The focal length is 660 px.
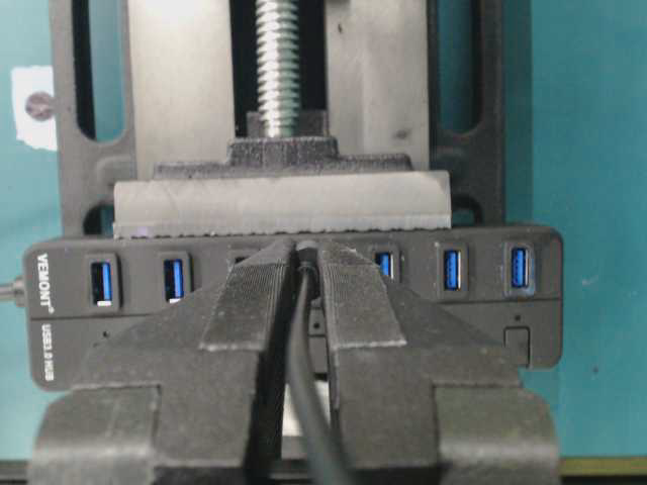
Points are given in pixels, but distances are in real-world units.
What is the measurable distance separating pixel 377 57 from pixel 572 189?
100mm

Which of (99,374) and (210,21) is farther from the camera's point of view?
(210,21)

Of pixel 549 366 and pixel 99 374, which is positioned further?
pixel 549 366

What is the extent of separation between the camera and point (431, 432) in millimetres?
94

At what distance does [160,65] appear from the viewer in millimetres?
198

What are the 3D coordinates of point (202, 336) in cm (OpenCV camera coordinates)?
(-2.0, 1.5, 11.3)

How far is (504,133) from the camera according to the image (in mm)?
236

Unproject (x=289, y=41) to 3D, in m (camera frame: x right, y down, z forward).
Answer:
(-0.009, -0.062, 0.195)

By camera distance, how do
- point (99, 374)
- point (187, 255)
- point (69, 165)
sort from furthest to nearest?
1. point (69, 165)
2. point (187, 255)
3. point (99, 374)

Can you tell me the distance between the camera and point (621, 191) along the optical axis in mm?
254

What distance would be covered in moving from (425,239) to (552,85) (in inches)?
3.91

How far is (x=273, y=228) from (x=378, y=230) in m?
0.031

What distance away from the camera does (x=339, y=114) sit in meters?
0.204

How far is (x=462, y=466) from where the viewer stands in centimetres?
9.1

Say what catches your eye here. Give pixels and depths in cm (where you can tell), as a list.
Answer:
- silver screw (282,63): 19.4 cm
- thin dark cable (303,374)

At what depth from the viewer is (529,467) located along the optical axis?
0.090m

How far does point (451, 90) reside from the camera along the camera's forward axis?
245 millimetres

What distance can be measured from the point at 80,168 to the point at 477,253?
13.2cm
